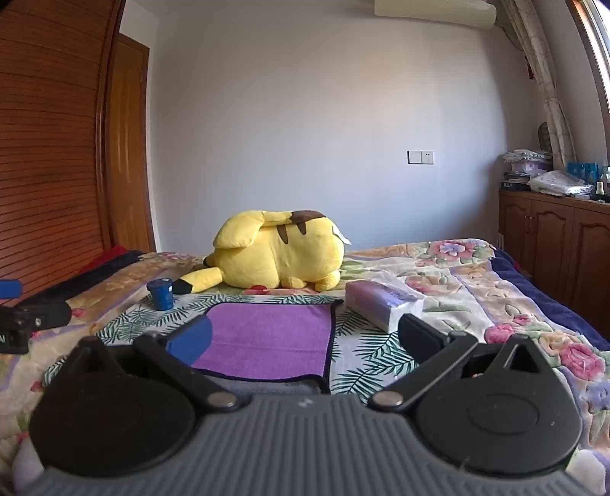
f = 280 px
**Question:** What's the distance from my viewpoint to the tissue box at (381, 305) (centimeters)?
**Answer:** 47.9 centimeters, roughly.

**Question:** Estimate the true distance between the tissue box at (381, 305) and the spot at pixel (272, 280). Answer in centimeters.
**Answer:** roughly 35.8 centimeters

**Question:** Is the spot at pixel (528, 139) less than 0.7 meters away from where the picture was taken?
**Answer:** No

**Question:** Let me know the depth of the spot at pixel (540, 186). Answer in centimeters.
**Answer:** The camera is 106.7 centimeters from the spot at pixel (540, 186).

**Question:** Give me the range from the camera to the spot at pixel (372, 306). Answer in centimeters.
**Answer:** About 50.3 centimeters.

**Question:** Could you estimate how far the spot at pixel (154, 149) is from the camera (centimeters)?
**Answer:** Its depth is about 176.0 centimeters.

